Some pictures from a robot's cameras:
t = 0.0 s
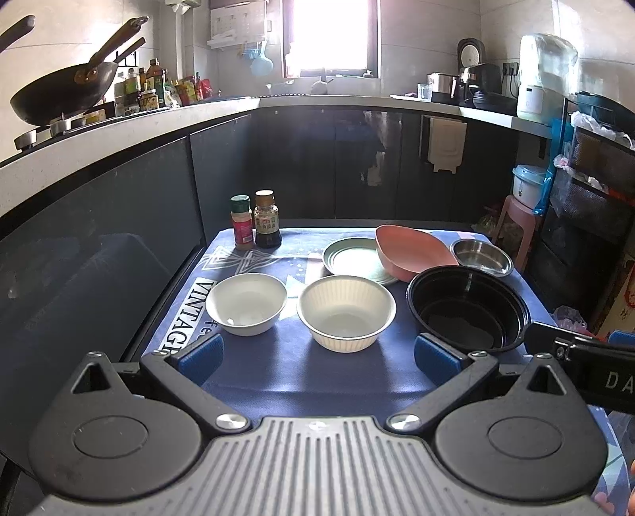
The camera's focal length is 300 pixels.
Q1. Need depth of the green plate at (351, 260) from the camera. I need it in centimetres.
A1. That's 51.8 centimeters.

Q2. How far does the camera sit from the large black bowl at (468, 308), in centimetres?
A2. Roughly 40.1 centimeters from the viewpoint.

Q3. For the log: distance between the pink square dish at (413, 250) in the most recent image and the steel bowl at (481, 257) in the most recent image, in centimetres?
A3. ~14.7 centimeters

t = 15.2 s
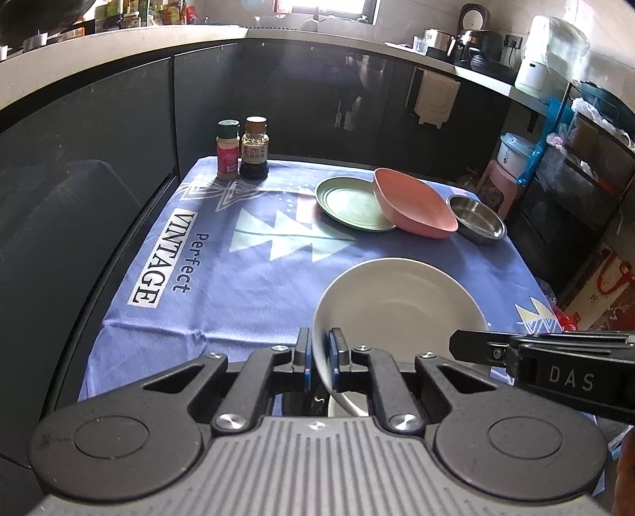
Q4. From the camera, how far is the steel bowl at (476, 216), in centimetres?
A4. Roughly 51.4 centimeters.

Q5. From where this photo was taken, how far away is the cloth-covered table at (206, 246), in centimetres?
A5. Looks like 35.6 centimeters.

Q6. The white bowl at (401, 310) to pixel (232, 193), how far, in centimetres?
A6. 35.3 centimeters or so.

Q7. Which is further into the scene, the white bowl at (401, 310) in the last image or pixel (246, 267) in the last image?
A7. Pixel (246, 267) in the last image is more distant.

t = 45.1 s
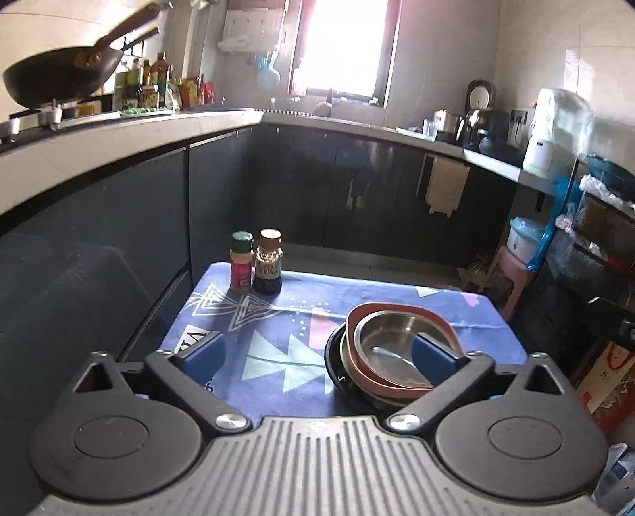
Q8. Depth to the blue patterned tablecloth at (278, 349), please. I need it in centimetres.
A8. Roughly 39.5 centimeters.

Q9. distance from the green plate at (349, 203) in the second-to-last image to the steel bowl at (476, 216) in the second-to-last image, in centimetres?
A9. Around 26.1 centimeters, point to point.

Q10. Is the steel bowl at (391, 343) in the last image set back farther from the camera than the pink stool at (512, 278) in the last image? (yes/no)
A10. No

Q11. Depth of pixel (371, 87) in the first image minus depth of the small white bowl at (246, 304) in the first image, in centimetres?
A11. About 133.6 centimeters.

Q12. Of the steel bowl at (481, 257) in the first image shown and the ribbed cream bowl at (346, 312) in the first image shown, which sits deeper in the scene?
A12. The steel bowl.

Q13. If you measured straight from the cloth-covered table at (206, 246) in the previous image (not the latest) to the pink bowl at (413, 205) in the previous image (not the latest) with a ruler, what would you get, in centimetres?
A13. Straight line: 33.9 centimeters.

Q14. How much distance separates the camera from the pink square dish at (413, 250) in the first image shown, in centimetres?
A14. Maybe 51.7 centimeters.

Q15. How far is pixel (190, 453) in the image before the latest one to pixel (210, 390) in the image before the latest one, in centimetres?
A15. Somewhere around 3.2 centimeters.

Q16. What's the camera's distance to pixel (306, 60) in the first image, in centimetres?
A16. It's roughly 170.4 centimeters from the lens.

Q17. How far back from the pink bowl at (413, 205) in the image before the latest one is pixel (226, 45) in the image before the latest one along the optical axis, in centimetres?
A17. 36.4 centimeters.

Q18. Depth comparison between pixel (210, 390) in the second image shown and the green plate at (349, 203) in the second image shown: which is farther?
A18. I think the green plate at (349, 203) in the second image shown.

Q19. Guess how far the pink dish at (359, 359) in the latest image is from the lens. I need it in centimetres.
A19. The camera is 30.8 centimeters from the pink dish at (359, 359) in the latest image.

